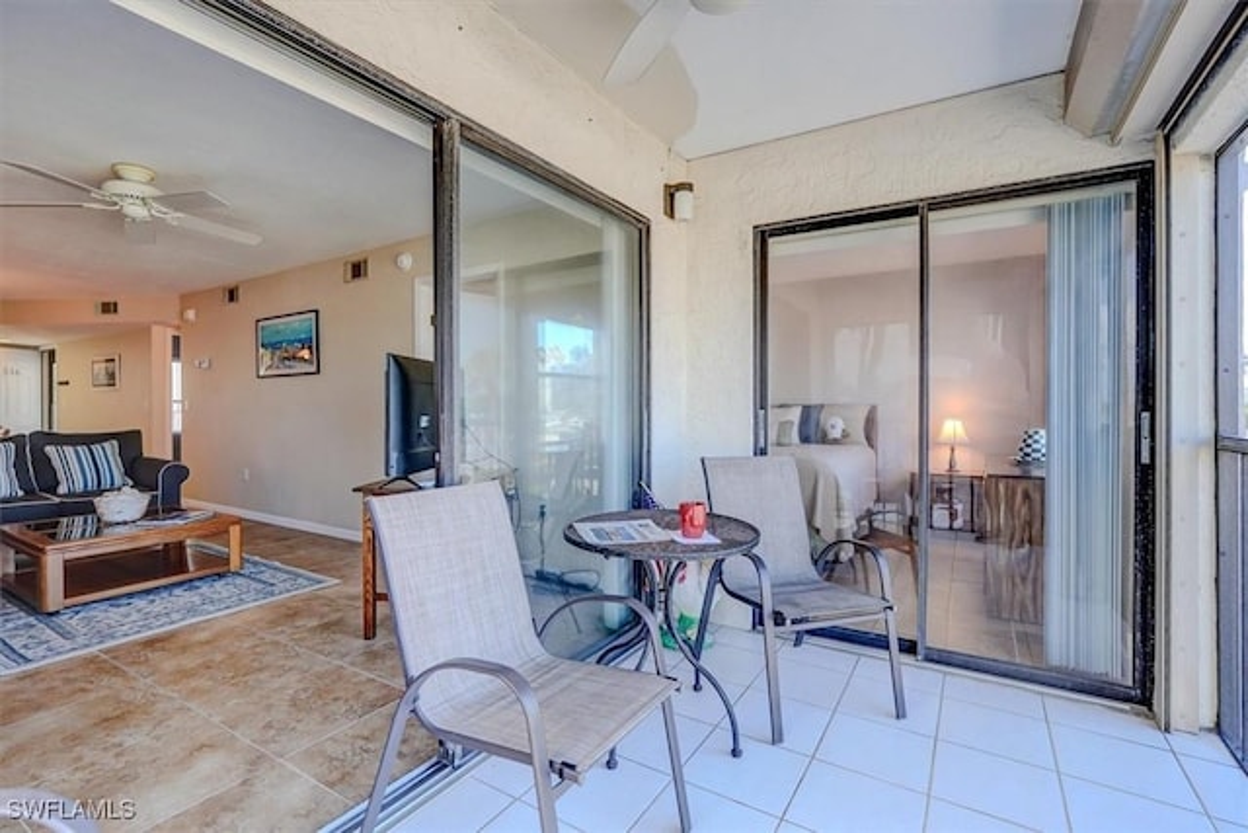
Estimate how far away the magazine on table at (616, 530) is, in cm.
210.9
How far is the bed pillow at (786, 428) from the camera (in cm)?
313.9
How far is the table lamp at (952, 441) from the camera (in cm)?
273.2
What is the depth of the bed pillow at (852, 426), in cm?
298.6
